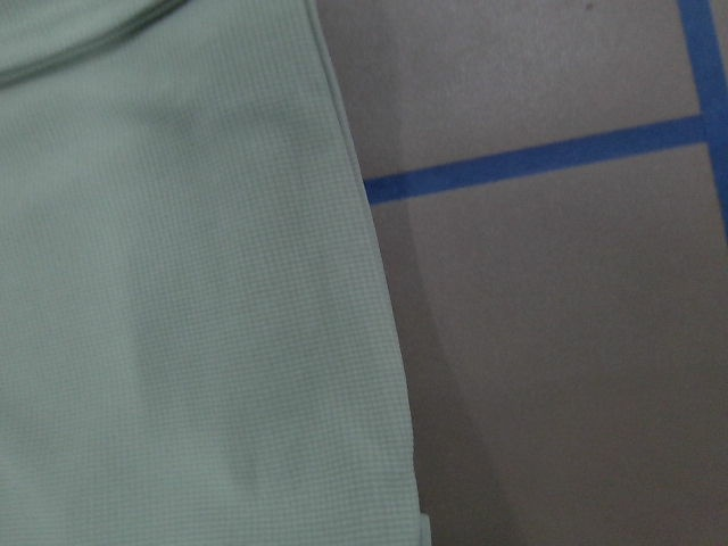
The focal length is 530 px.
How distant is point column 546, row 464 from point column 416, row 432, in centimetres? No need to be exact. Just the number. 5
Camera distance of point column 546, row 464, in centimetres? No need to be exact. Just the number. 18
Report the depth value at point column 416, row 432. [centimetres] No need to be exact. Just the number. 19
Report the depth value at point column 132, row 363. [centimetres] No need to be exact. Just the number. 20
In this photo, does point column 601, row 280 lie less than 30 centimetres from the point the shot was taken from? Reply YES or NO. YES
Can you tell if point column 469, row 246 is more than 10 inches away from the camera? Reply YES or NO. NO
